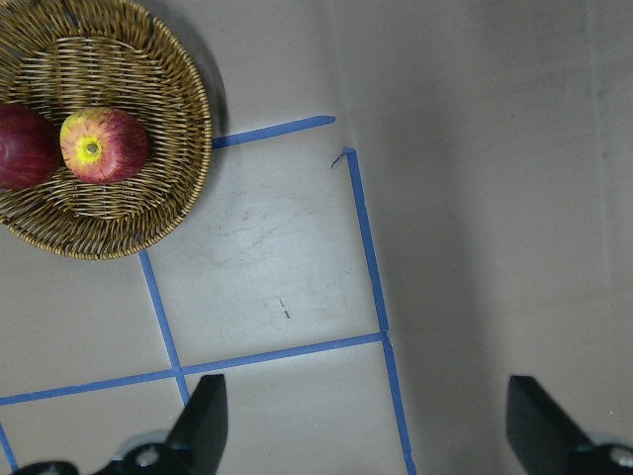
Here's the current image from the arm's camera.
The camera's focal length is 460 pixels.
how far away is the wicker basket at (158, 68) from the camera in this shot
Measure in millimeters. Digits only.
437
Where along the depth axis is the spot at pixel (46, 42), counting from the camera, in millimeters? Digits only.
431
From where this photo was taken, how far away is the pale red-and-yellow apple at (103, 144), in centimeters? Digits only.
39.3
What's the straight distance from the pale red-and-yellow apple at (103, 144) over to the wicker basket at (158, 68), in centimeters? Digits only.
9.7
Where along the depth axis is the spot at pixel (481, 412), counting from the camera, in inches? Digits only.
20.3
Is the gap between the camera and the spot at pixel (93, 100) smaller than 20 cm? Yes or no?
no
